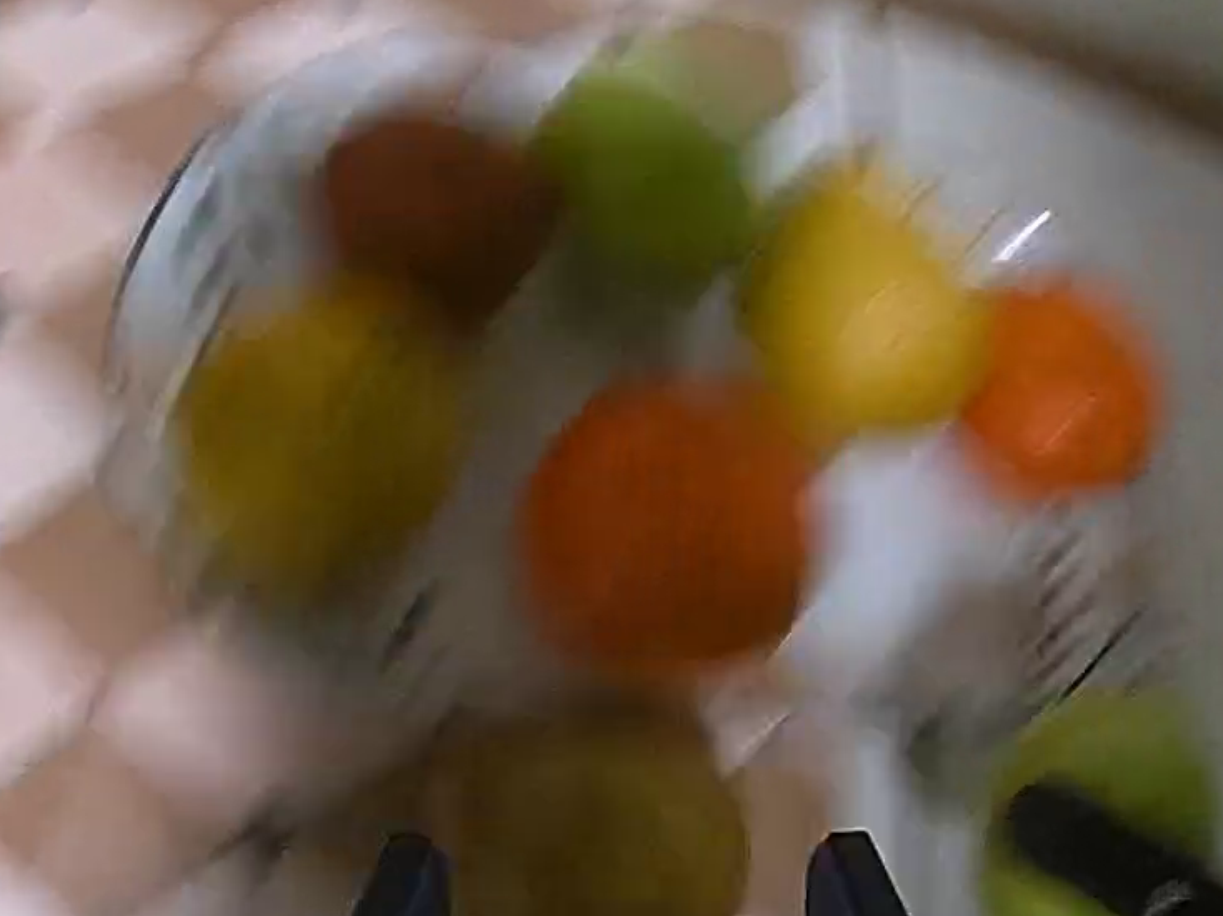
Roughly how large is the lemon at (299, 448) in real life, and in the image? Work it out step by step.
True span ~ 5.9 cm
Opposite edges: (182, 489), (466, 392)
Apparent span = sqrt((466 - 182)**2 + (489 - 392)**2) = 300 px
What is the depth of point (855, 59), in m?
0.309
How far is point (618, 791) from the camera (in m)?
0.178
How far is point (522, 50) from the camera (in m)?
0.273
